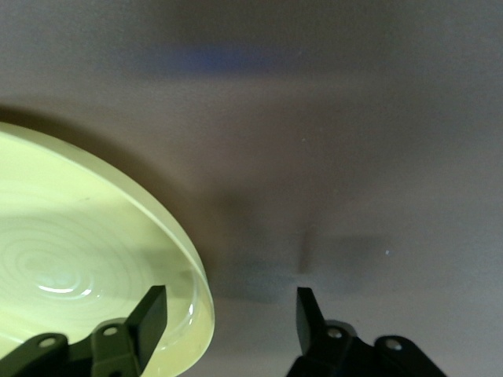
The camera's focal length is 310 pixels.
Measured at the fingertips, my distance to the yellow plate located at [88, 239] is 0.08 metres.
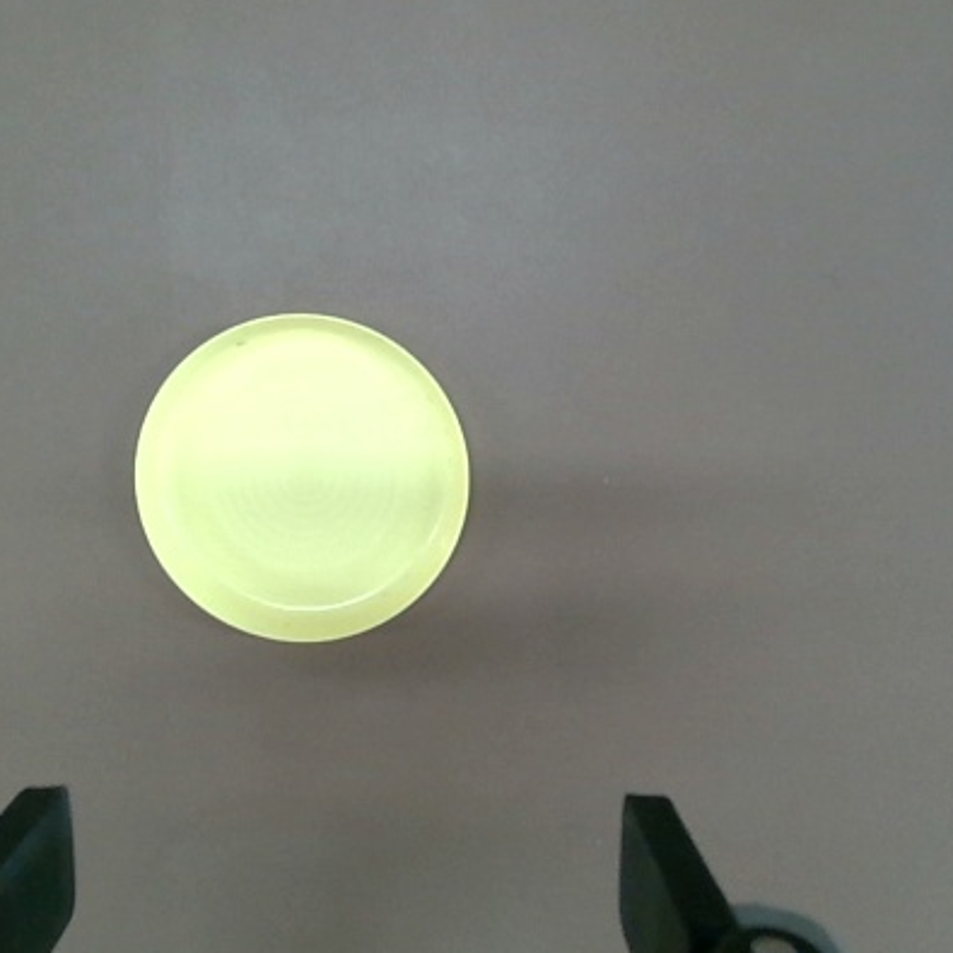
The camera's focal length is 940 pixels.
Measured at the fingertips, my distance to the yellow plate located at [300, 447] is 0.38 metres.
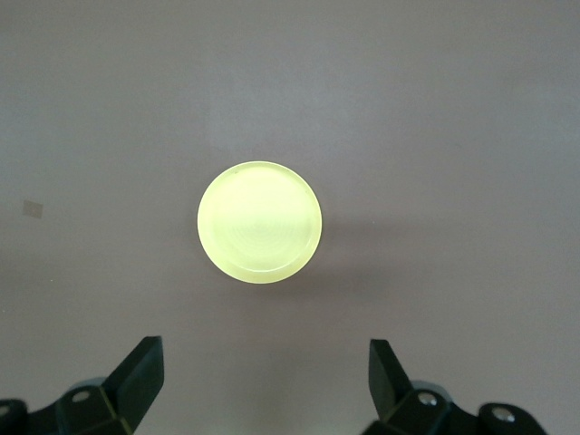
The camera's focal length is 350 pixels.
Measured at the fingertips, my distance to the yellow plate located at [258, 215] is 0.38 metres.
